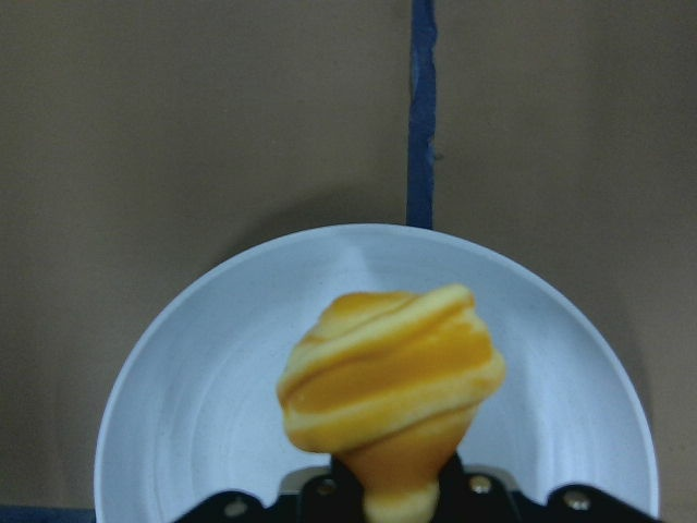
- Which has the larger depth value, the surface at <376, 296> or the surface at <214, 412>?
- Looks like the surface at <214, 412>.
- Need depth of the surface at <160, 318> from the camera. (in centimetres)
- Maybe 17.6 centimeters.
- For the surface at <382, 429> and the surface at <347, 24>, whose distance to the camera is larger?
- The surface at <347, 24> is the more distant one.
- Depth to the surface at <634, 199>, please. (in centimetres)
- Looks like 19.1 centimeters.
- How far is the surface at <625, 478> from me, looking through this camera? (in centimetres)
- 18.1 centimeters, roughly.
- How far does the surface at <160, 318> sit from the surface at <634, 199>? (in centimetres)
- I'd say 17.9 centimeters.
